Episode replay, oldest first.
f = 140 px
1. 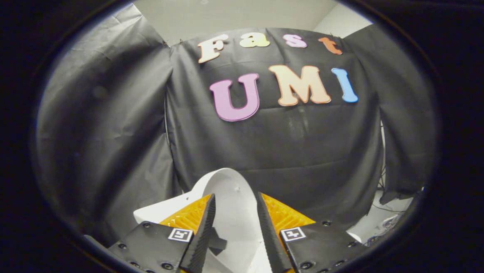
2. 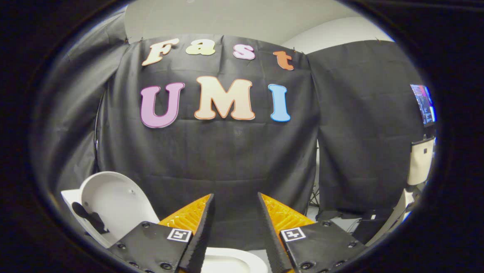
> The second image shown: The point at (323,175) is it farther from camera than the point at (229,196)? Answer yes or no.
Yes
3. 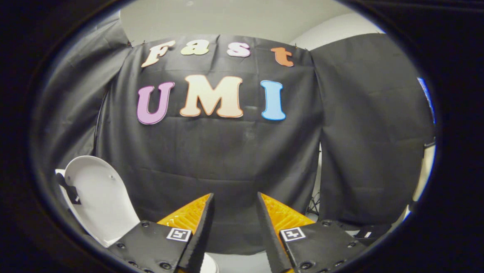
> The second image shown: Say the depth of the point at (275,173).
I'd estimate 782 millimeters.
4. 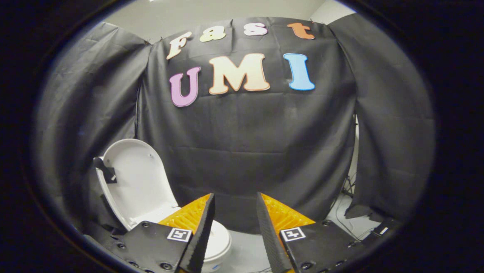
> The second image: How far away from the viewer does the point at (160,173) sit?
Approximately 615 millimeters.
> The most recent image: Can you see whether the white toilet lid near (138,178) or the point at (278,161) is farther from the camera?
The point at (278,161) is the more distant one.
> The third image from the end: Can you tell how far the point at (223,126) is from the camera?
Its depth is about 701 millimeters.
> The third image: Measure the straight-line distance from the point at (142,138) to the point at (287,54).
~1241 millimeters
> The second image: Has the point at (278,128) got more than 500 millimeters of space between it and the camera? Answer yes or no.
Yes
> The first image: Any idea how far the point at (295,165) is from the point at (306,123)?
Straight line: 263 millimeters.
